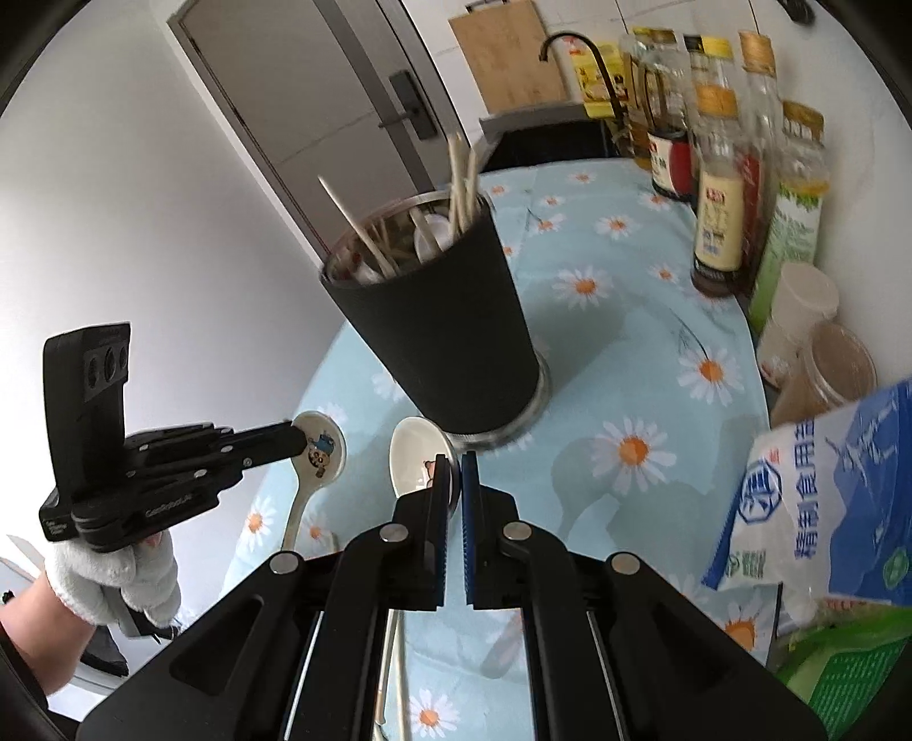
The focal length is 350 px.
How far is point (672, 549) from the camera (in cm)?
17.0
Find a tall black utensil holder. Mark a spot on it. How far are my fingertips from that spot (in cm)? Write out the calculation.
Where the fingertips would meet: pixel (454, 475), depth ≈ 12.9 cm
Tall black utensil holder: pixel (444, 325), depth ≈ 18.4 cm
Ahead = object depth - fingertip depth = 18.4 - 12.9 = 5.5 cm
Right of the fingertips ≈ -0.5 cm
Down from the fingertips ≈ -6.4 cm
Straight-line distance = sqrt(ahead^2 + right^2 + down^2) = sqrt(5.5^2 + (-0.5)^2 + (-6.4)^2) = 8.5 cm
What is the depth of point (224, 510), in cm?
121.1
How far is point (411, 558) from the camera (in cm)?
7.5
